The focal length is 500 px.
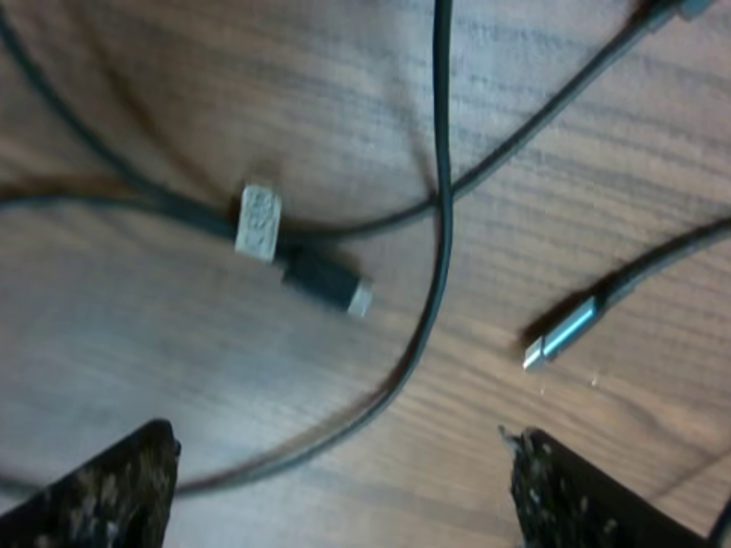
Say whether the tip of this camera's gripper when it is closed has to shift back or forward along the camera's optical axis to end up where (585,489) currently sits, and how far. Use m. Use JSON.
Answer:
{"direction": "back", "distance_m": 0.025}

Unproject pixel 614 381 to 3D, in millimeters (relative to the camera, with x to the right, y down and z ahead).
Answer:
(90, 39, 181)

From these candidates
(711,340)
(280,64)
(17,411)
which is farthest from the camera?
(711,340)

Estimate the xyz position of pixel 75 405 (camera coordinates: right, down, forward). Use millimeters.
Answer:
(-92, 42, 154)

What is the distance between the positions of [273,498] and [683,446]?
0.162 metres

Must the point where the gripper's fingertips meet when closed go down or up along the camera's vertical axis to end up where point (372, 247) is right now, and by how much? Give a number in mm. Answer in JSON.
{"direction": "up", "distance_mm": 42}

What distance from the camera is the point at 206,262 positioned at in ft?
0.467

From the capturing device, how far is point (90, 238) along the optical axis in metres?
0.135

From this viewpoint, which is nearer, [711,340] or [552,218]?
[552,218]

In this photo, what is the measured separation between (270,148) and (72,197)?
0.054 m

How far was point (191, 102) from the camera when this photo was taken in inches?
4.96

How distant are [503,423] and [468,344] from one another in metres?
0.038

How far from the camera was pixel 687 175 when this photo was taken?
154mm

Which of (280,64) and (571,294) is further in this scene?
(571,294)

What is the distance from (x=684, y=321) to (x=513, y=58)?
0.367 feet

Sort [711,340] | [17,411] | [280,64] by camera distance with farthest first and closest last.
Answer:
1. [711,340]
2. [17,411]
3. [280,64]

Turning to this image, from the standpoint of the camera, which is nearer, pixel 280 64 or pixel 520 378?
pixel 280 64

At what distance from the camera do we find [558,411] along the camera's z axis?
18.3 centimetres

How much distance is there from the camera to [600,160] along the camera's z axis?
14.8cm

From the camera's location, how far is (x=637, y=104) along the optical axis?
0.470ft

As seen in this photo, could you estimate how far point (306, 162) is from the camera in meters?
0.136

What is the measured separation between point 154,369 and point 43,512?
0.319 feet

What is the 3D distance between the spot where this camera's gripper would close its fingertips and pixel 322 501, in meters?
0.103

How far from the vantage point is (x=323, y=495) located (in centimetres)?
18.2

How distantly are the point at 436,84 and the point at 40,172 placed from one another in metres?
0.107

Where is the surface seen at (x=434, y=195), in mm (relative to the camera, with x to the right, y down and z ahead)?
(20, -23, 145)

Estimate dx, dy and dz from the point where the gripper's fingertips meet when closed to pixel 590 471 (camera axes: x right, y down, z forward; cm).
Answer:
(3.7, -0.5, -2.1)
